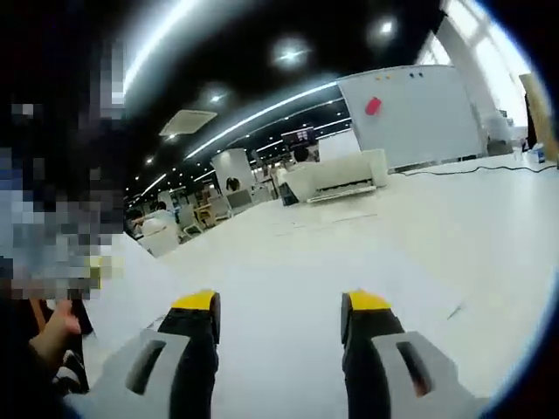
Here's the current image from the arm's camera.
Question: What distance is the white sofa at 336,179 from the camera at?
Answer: 70.3 centimetres

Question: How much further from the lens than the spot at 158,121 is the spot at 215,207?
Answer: 130.9 centimetres

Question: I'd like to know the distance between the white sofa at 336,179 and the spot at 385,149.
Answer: 41.7 centimetres

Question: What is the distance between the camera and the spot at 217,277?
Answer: 32.2 centimetres

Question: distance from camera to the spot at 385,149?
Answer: 83.1 centimetres

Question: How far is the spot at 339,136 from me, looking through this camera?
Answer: 89.7 centimetres

